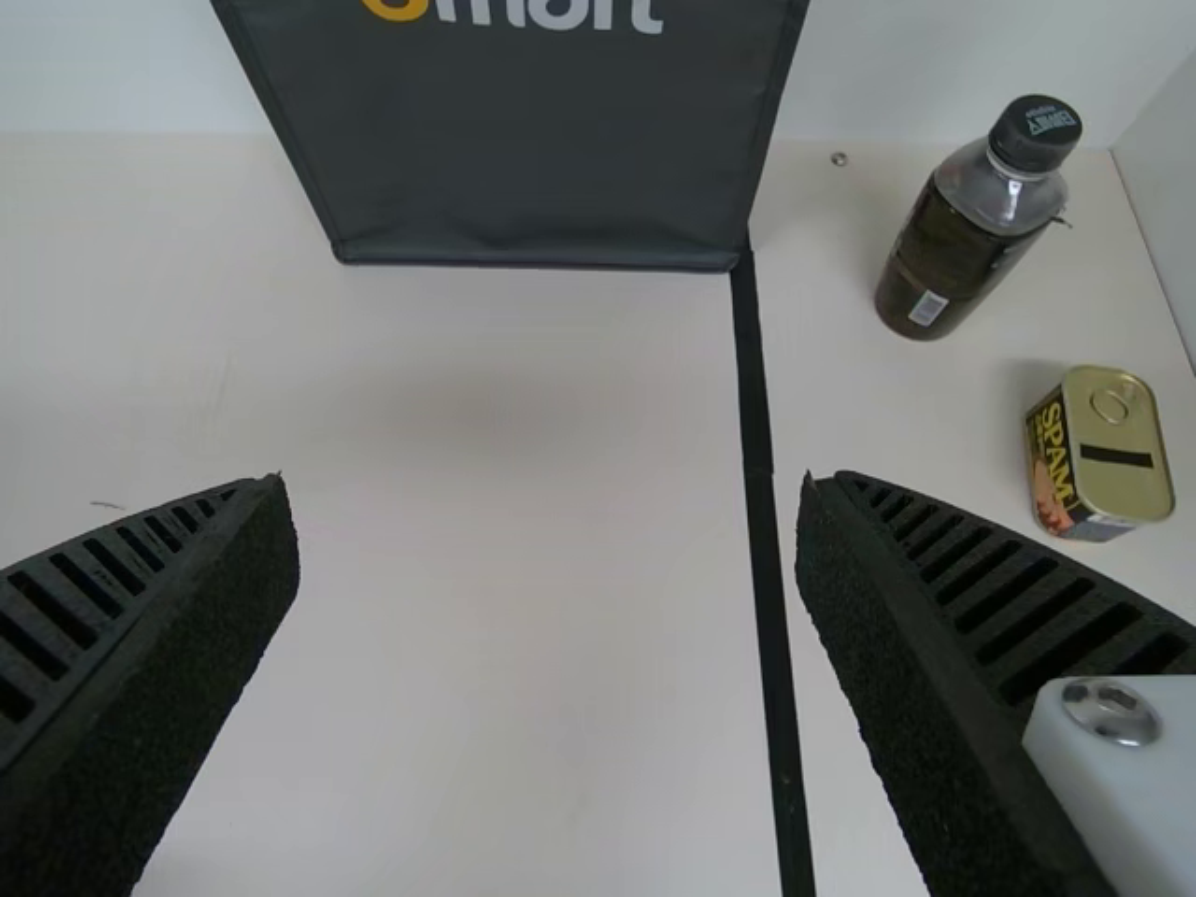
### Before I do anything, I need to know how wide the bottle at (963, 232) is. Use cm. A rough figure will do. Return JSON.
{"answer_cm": 7}

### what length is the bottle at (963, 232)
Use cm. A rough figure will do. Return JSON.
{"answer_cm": 17}

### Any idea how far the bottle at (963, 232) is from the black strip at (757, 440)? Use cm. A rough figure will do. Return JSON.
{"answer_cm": 17}

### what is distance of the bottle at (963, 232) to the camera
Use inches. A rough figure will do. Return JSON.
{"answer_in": 17}

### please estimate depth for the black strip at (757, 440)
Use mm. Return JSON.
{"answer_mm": 483}

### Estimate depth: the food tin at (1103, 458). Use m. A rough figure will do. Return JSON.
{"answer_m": 0.43}

